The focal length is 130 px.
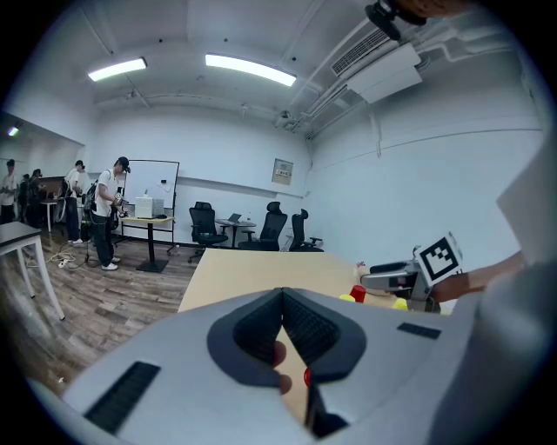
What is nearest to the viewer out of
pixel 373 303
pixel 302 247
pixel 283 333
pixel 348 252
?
pixel 283 333

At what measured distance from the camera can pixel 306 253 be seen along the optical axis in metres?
1.002

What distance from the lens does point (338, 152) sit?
7.087ft

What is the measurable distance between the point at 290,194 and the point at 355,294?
2.802 metres

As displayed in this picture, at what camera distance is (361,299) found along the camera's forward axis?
36.3 cm

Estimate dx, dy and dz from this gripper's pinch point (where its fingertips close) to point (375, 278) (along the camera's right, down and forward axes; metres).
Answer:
(0.175, 0.049, 0.095)

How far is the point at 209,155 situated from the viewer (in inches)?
90.44

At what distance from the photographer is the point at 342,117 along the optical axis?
6.609 ft

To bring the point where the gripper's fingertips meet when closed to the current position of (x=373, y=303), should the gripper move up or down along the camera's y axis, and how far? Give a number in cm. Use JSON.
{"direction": "down", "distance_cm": 25.7}

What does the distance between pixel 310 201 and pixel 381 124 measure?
6.555 ft

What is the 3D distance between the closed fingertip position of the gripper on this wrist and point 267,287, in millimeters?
416

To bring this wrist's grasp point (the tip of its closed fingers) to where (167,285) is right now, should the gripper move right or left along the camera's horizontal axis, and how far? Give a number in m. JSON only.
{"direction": "left", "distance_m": 1.344}

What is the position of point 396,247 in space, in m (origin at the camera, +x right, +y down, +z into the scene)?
(1.380, 0.269, 1.222)

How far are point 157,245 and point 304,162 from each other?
3775mm

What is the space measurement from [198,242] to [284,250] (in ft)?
6.137

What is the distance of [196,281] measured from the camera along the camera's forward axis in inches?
16.37

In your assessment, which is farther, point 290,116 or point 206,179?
point 206,179

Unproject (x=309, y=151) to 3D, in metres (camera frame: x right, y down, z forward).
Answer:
(0.774, -1.811, 2.978)

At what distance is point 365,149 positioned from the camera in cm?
162.7

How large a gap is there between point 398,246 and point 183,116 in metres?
4.286

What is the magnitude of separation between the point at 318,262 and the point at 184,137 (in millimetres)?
3197

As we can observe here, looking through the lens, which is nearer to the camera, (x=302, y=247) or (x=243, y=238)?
(x=302, y=247)

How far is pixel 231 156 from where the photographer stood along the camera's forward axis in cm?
244.3

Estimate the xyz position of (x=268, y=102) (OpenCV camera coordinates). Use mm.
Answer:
(-193, -2427, 2067)

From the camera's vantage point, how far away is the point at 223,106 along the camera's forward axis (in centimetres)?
208.6

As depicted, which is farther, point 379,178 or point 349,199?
point 349,199

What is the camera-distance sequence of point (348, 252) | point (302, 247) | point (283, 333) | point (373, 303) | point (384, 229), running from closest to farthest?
1. point (283, 333)
2. point (373, 303)
3. point (384, 229)
4. point (348, 252)
5. point (302, 247)
